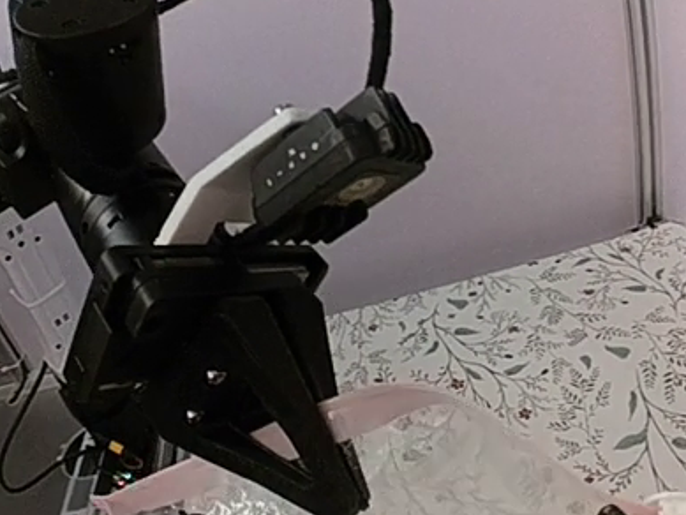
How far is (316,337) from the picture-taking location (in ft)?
0.686

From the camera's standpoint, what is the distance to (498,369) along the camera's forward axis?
644 millimetres

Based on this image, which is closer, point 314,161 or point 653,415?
point 314,161

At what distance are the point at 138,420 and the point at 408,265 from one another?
16.81 inches

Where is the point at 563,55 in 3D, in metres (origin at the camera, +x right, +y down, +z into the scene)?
(0.290, -0.268, 0.728)

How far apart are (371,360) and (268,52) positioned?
39.4 cm

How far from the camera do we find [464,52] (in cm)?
71.9

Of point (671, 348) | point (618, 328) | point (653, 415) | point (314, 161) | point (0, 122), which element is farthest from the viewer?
point (618, 328)

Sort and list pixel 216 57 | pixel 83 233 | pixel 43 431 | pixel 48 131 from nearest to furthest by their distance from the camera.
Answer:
pixel 48 131
pixel 83 233
pixel 216 57
pixel 43 431

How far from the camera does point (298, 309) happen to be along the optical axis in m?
0.210

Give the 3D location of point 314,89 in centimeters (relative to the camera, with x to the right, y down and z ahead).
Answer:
(-3.6, -20.8, 72.5)

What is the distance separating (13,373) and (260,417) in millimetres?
835

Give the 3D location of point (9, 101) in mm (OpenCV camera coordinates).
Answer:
(-172, -77, 269)

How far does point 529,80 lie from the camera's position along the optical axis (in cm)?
74.2

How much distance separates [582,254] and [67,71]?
2.394 ft

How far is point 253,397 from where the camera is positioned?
0.697 ft

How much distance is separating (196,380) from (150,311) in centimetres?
3.5

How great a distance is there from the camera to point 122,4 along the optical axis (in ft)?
0.660

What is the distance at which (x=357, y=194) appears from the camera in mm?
184

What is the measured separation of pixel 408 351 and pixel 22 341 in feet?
1.984

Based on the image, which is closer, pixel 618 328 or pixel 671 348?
pixel 671 348

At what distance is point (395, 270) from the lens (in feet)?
2.819

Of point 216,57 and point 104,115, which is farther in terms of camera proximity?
point 216,57
